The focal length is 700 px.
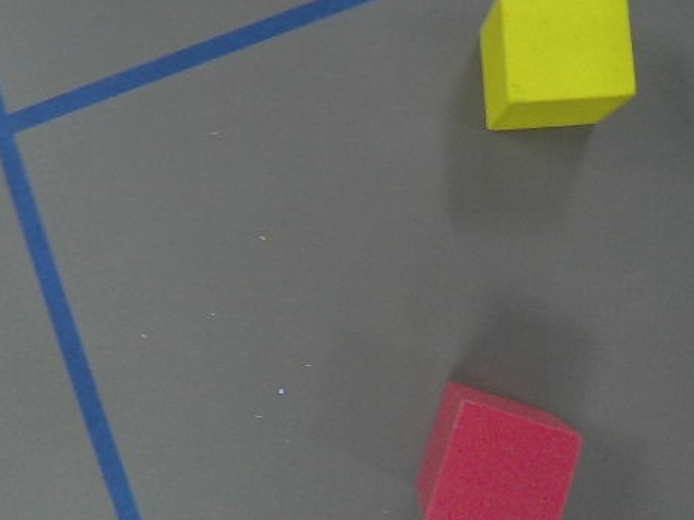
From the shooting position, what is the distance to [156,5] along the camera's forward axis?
0.33 m

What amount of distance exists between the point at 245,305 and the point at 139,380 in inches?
2.36

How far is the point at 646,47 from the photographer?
0.33m

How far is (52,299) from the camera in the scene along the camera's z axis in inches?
12.88

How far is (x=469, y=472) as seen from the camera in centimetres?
27.3

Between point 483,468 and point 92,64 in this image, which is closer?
point 483,468

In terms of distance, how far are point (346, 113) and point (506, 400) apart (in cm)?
15.0

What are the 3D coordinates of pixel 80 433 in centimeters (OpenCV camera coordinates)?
(-12.3, 8.0, 32.5)

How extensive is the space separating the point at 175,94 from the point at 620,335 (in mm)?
236

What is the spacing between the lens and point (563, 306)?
1.066 ft

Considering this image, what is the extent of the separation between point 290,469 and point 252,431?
24mm

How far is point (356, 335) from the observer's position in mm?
325

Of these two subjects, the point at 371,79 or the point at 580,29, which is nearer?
the point at 580,29

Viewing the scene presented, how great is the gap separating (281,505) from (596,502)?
0.14 meters

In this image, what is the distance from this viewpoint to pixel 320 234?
0.33 meters

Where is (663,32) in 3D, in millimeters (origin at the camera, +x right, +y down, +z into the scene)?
(149, -108, 329)

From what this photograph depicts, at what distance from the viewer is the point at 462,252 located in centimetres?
32.6

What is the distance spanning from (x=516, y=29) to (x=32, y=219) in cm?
23.4

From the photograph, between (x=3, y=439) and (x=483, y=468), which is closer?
(x=483, y=468)

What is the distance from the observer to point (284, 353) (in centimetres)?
32.5

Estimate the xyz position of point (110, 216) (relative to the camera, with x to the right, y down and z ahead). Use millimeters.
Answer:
(-111, -21, 328)
